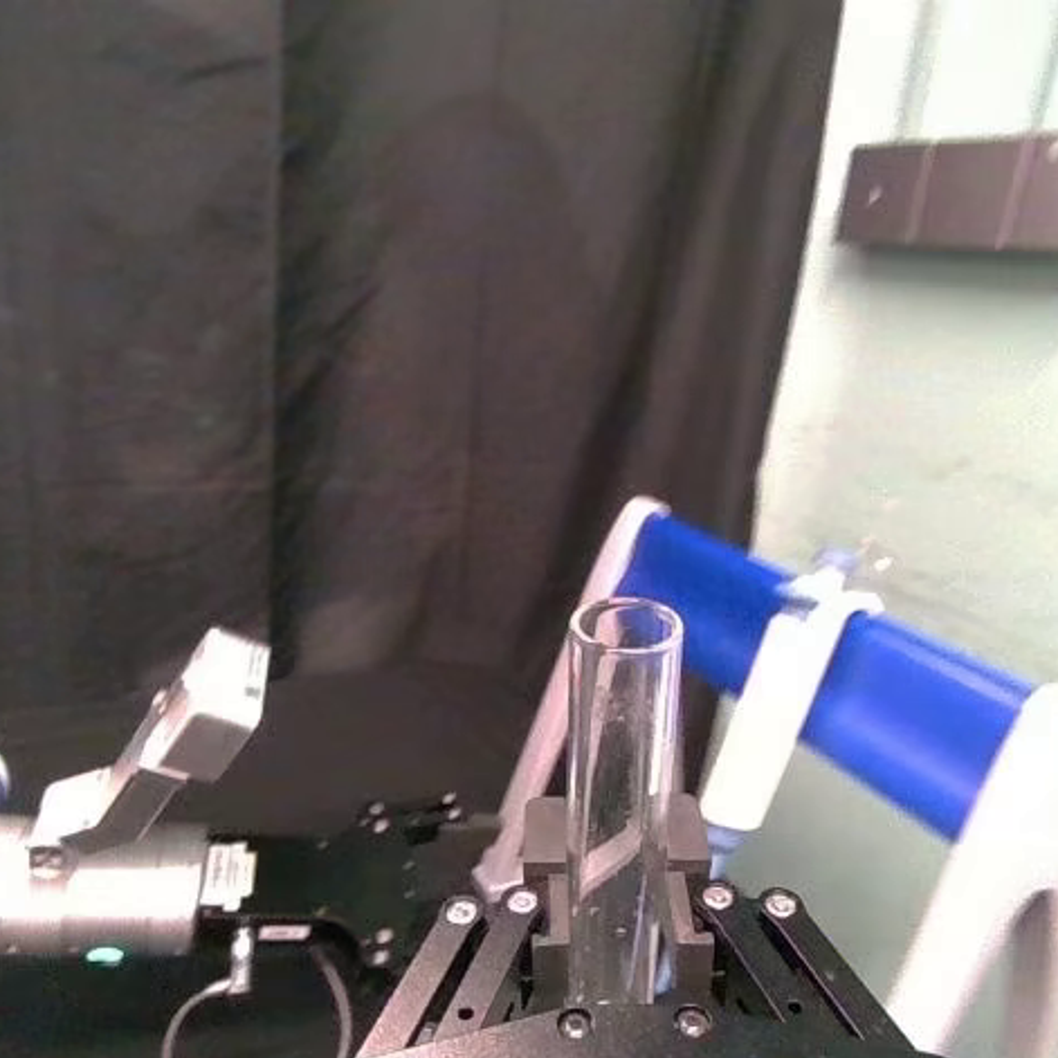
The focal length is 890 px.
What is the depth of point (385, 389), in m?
0.795
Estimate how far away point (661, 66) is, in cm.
78.1
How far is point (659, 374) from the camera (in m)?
0.868
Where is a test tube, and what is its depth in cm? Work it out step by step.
Position in the image: (623, 623)
Edge pixels: (567, 801), (665, 802)
Span in the image = √((665 − 567)² + (802 − 801)²) = 98 px
Real span ≈ 1.5 cm
Distance from the camera = focal length × real span ÷ span in the image = 890 × 1.5 ÷ 98 = 13.6 cm
